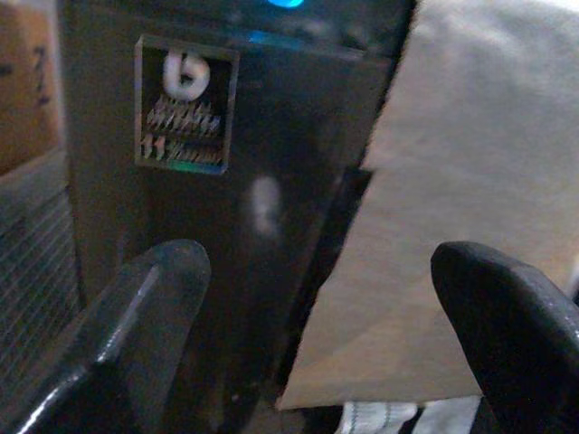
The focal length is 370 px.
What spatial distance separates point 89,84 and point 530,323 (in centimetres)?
23.6

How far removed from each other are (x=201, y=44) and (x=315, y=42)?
0.065 metres

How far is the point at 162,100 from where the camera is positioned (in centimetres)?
21.5

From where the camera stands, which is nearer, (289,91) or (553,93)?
(289,91)

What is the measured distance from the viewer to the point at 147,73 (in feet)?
0.682

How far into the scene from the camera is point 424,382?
1.290 ft

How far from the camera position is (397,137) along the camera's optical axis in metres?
0.250

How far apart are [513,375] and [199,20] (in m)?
0.213

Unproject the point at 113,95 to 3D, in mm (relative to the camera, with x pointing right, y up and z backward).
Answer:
(-106, 72, -212)

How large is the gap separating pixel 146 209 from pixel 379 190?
0.537 ft

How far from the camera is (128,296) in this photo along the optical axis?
66 mm

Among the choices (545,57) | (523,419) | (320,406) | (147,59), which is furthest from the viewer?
(320,406)

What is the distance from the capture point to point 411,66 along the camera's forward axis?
23.1cm

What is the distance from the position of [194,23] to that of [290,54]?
56mm

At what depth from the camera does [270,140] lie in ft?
0.763

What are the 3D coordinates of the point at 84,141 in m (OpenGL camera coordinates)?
(-0.130, 0.048, -0.224)

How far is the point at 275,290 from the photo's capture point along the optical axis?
11.49 inches

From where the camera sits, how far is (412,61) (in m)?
0.229

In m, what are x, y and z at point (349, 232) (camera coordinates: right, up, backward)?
(0.041, -0.011, -0.278)

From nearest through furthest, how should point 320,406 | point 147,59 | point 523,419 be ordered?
point 523,419
point 147,59
point 320,406

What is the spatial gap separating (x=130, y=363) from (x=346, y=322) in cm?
28.7

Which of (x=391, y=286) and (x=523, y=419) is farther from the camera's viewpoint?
(x=391, y=286)

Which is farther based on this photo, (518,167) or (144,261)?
(518,167)
